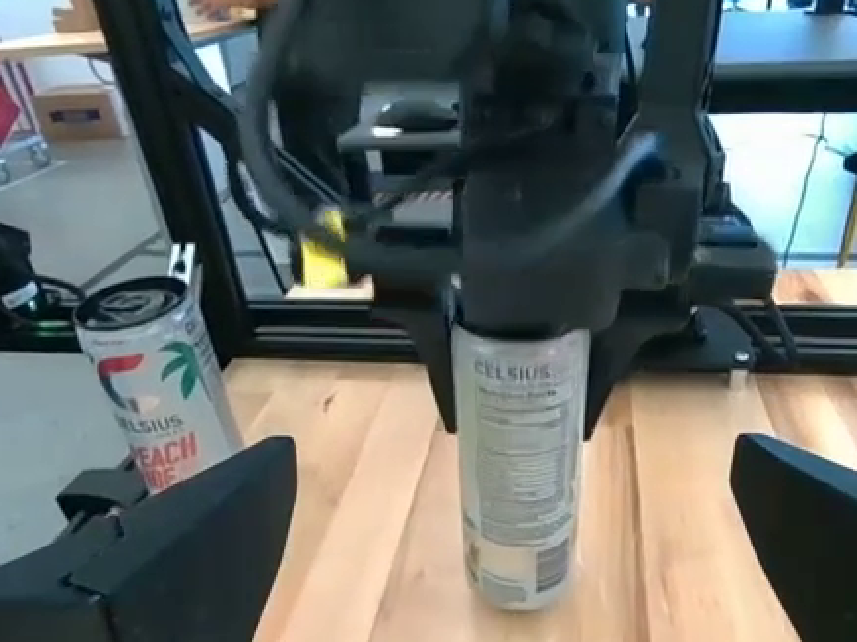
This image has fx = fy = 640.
I'd like to know which is nearer the camera: the can at (x=517, y=375) or the white canned beverage at (x=140, y=321).
Answer: The can is closest.
Please work out how wide the can at (x=517, y=375) is.
Answer: roughly 0.055 m
Please give distance of the can at (x=517, y=375) from the white canned beverage at (x=140, y=321).
Answer: My estimate is 0.184 m.
